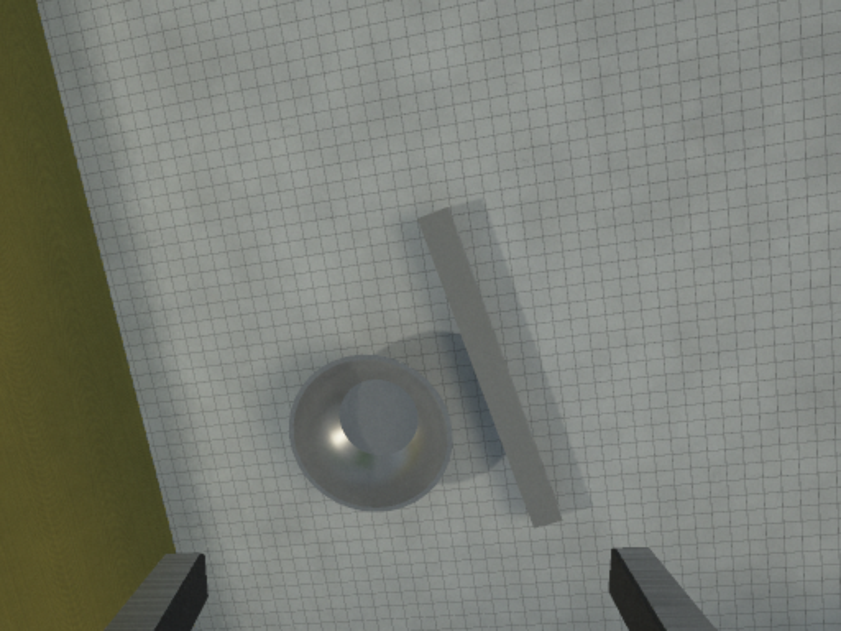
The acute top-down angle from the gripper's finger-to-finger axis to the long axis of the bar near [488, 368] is 69 degrees.
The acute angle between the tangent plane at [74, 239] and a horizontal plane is 90 degrees.
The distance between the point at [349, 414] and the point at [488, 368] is 10 centimetres.
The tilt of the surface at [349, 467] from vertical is 42 degrees.
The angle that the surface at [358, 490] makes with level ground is 63 degrees.
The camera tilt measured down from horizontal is 77 degrees.
